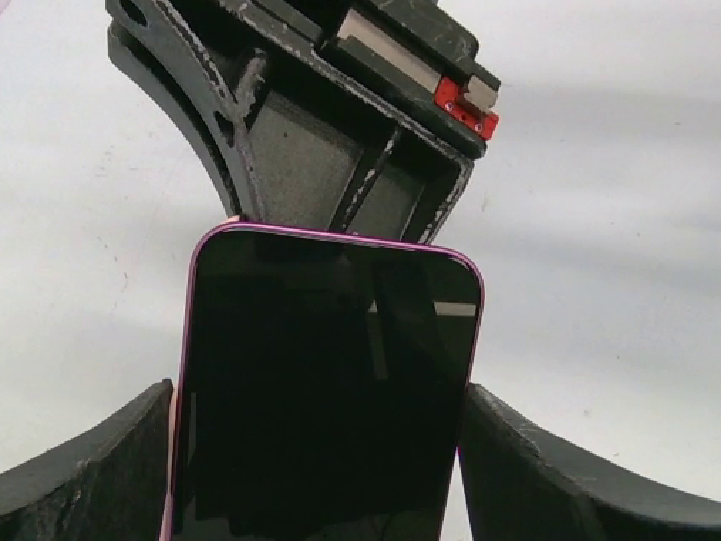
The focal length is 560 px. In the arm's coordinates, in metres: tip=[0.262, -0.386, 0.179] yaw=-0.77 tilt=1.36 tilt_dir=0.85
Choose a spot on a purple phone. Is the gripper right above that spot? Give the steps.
Purple phone: pixel (329, 348)
Spot straight below the gripper: (319, 397)
Offset right in the image ≈ 0.008 m
Offset up in the image ≈ 0.005 m
Image right, in the arm's axes = (cos(yaw), sin(yaw)) = (cos(-0.77), sin(-0.77)) = (0.718, -0.696)
Image up, in the arm's axes = (-sin(yaw), cos(yaw)) = (0.696, 0.718)
Move = offset right × image right + offset up × image up = 0.008 × (0.718, -0.696) + 0.005 × (0.696, 0.718) = (0.009, -0.002) m
New position = tip + move = (0.262, -0.386) + (0.009, -0.002) = (0.271, -0.388) m
Distance to move = √(0.009² + (-0.002)²) = 0.009 m
Lined up (within 0.02 m)? 0.009 < 0.02, so yes
